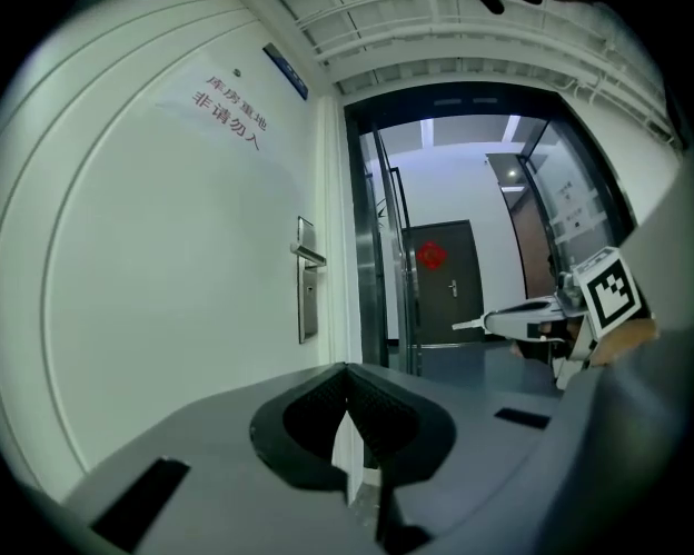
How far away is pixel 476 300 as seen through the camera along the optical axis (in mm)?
2623

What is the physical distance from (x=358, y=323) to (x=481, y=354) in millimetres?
2736

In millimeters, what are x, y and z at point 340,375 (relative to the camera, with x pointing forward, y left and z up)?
(96, 4, -61)

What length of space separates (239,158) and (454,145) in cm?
490.9

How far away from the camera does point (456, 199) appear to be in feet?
9.601

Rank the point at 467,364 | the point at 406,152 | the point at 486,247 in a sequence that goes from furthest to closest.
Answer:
the point at 406,152, the point at 486,247, the point at 467,364

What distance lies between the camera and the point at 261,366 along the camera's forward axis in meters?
0.270

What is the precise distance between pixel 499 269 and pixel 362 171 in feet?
10.828

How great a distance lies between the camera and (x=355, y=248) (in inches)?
29.37

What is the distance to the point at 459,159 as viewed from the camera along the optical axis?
2954 millimetres

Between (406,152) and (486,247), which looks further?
(406,152)

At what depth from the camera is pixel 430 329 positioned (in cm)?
283.6

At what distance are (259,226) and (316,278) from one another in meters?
0.207

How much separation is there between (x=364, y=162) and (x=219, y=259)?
0.942 m

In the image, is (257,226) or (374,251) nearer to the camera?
(257,226)

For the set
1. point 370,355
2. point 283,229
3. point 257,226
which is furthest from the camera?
point 370,355

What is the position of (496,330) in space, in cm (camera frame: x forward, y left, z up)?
(16.4, -18.6, -6.6)

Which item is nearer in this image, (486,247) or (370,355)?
(370,355)

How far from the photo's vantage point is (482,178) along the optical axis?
2.770m

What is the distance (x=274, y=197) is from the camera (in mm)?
347

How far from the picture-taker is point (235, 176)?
24.9 centimetres

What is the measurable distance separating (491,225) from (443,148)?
2150mm

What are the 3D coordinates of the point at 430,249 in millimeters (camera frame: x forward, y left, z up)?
(3005, -1606, 532)
